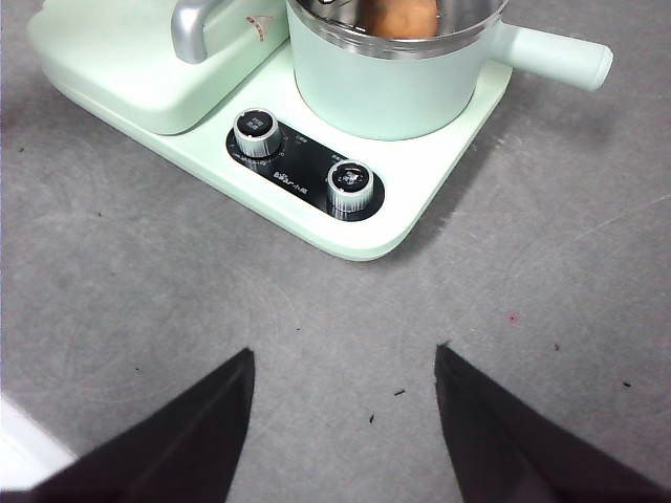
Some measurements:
<question>Is a pot visible? Format: JSON</question>
<answer>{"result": true}</answer>
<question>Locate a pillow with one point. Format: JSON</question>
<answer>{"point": null}</answer>
<question>From where the camera sits, does the surface at (332, 434) lie nearer than the surface at (464, 140)? Format: JSON</question>
<answer>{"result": true}</answer>
<question>Between the surface at (79, 406) and the orange-brown potato at (403, 18), how far is it? I need it in m. Format: JSON</question>
<answer>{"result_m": 0.349}</answer>
<question>i need the depth for the surface at (536, 202)
I need it in m. Format: JSON</question>
<answer>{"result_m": 0.413}</answer>
